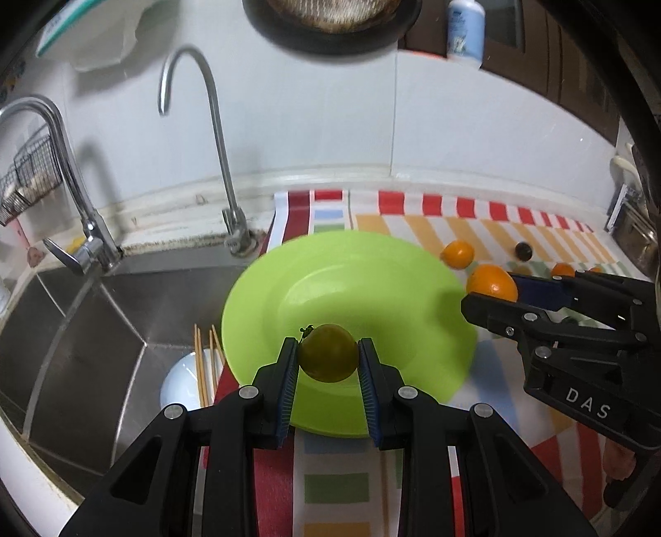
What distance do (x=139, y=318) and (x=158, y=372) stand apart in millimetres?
110

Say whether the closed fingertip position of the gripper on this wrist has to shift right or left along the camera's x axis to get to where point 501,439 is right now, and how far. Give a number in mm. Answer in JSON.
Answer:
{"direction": "right", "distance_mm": 49}

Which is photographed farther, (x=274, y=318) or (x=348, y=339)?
(x=274, y=318)

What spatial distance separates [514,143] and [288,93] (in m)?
0.382

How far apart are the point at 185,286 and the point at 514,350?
1.357 feet

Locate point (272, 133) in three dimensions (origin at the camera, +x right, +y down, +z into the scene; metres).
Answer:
(-0.079, -0.211, 0.315)

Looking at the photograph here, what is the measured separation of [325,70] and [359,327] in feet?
1.062

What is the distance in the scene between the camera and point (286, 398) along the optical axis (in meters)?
0.081

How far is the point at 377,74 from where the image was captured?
255mm

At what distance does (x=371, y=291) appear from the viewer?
9.56 inches

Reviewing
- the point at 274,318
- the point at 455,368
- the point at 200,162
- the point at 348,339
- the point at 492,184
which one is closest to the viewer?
the point at 348,339

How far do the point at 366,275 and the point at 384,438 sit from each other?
20.5cm

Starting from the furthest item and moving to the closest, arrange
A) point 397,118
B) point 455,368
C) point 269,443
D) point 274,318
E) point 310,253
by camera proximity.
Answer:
point 397,118
point 310,253
point 274,318
point 455,368
point 269,443

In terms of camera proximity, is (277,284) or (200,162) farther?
(200,162)

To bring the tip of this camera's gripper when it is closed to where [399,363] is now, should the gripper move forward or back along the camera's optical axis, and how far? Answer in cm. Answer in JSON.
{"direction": "forward", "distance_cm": 5.5}

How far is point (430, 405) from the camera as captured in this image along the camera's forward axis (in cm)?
6.7

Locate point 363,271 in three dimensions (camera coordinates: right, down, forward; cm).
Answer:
(3.7, -1.0, 26.2)

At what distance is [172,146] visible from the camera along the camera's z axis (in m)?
0.306

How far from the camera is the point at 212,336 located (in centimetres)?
38.4

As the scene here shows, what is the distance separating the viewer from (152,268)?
0.316 metres

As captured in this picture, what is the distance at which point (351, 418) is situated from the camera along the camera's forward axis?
0.146m

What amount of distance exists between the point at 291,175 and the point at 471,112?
12.08 inches

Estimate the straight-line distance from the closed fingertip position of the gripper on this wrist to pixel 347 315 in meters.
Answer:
0.094

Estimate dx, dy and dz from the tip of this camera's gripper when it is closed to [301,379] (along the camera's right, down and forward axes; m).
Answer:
(-0.018, 0.037, 0.043)

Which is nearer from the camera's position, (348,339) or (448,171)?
(348,339)

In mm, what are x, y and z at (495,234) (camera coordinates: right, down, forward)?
(260, -72, 328)

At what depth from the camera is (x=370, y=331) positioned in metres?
0.209
